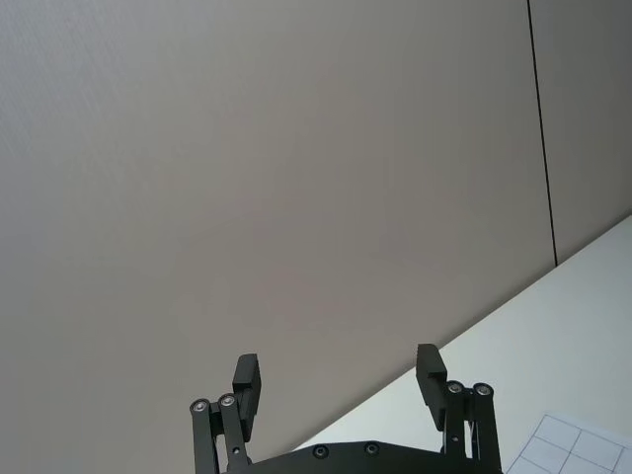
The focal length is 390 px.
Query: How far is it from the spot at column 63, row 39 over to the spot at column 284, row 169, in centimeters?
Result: 22 cm
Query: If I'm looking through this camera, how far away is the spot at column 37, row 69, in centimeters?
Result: 31 cm
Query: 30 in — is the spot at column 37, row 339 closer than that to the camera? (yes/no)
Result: yes
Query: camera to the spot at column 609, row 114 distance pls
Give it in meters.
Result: 0.62 m
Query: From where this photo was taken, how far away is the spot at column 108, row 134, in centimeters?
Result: 34 cm
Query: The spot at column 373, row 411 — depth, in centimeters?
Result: 47 cm
